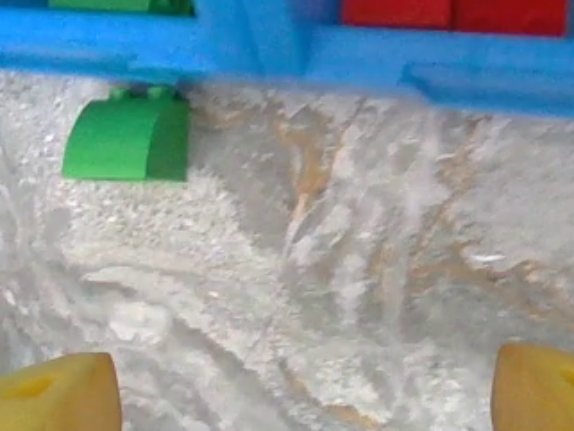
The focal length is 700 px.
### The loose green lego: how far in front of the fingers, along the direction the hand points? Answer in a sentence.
That'd be 13.7cm.

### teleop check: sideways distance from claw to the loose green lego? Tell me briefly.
For the loose green lego: 5.7cm left.

